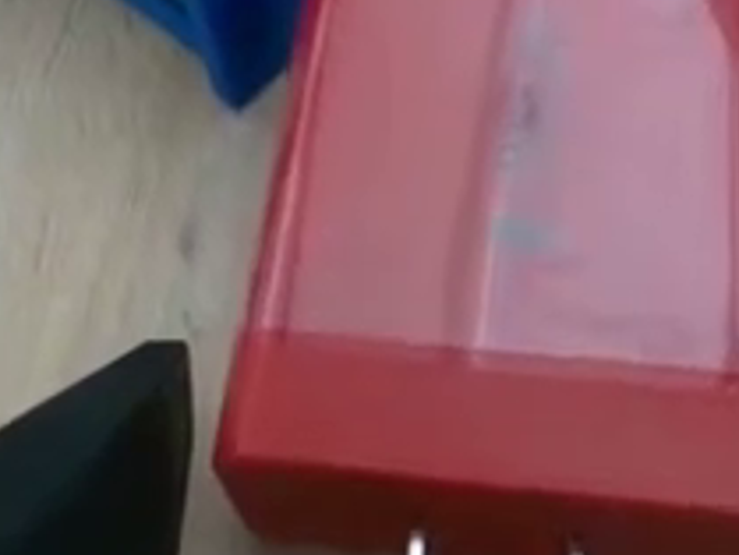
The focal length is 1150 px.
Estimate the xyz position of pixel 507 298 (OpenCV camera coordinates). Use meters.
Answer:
(0.011, 0.002, 0.094)

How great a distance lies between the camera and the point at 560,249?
96mm

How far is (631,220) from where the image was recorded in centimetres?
9.6

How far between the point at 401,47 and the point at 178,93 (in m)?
0.04

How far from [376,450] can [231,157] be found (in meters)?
0.05

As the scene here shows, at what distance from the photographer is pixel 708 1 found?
10.5cm

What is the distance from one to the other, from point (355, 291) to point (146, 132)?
0.153ft

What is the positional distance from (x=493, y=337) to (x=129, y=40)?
0.222 feet

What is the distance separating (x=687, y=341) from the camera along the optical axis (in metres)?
0.09

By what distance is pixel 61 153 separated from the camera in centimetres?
13.0

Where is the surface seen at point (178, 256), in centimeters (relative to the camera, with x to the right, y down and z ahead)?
(-2.1, -0.2, 12.4)

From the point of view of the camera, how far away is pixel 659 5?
105mm

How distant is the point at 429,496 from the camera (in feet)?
0.30

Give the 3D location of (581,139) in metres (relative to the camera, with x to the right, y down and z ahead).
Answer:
(0.018, -0.012, 0.100)

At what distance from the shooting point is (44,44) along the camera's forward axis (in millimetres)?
137

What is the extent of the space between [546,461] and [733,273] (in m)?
0.02

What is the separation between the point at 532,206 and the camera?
0.319 feet

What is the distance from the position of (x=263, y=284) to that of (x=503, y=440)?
24mm
